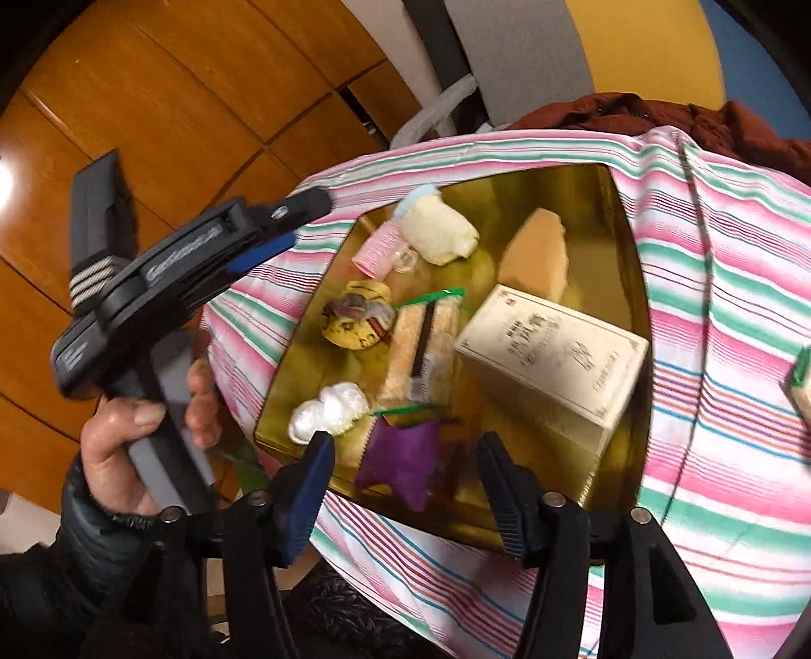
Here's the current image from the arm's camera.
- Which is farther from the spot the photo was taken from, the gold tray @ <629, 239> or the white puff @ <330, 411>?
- The white puff
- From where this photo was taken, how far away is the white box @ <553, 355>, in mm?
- 137 millimeters
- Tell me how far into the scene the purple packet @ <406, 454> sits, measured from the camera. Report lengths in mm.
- 175 millimeters
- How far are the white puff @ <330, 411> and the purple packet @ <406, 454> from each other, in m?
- 0.084 meters
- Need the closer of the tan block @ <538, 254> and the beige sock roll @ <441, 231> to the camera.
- The tan block
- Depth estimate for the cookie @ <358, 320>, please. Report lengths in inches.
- 10.0 inches
